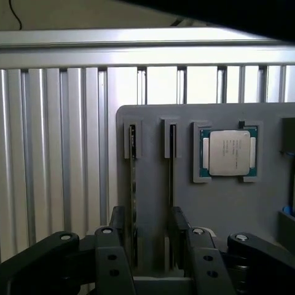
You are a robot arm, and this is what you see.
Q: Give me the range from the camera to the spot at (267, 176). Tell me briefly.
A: Estimated at 24.8 centimeters.
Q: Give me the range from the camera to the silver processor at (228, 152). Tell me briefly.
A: Estimated at 23.0 centimeters.
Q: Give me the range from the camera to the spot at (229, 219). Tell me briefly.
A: Estimated at 25.0 centimeters.
